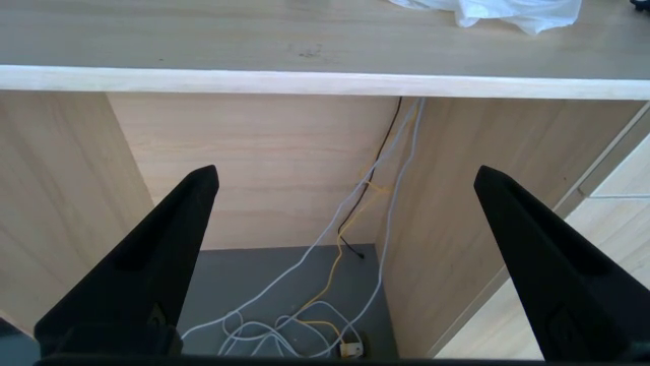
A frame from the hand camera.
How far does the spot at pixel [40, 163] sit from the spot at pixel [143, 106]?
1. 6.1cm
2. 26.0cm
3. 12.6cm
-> 2
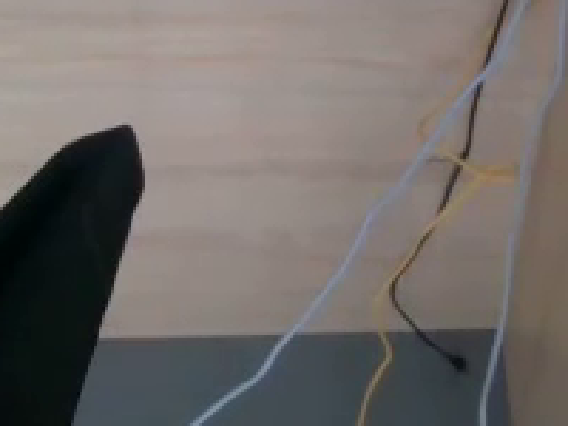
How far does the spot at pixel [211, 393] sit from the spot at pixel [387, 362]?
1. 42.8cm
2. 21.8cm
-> 2
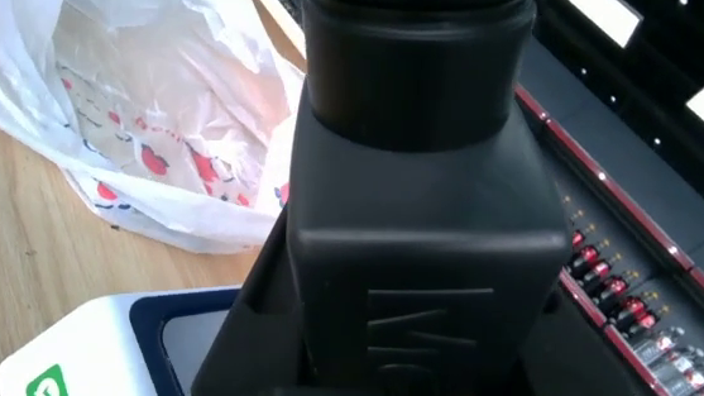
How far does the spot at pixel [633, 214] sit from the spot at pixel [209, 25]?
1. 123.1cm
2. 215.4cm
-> 2
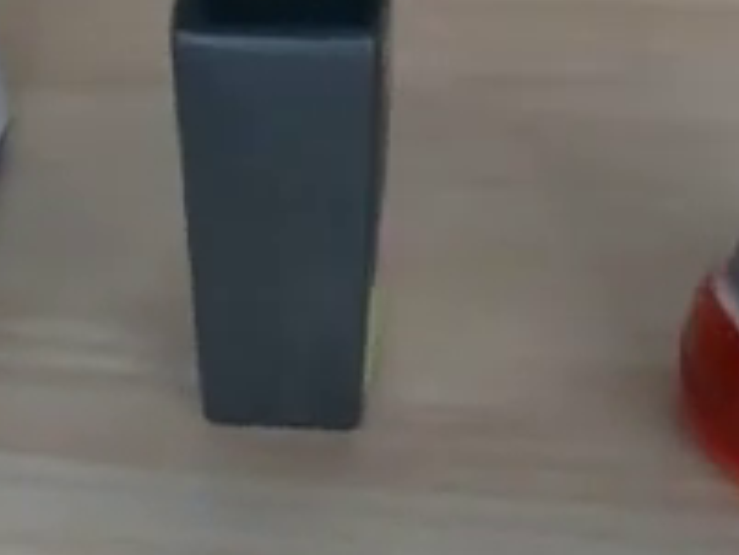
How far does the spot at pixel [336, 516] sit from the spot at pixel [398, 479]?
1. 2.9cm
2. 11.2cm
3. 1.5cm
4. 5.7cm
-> 3
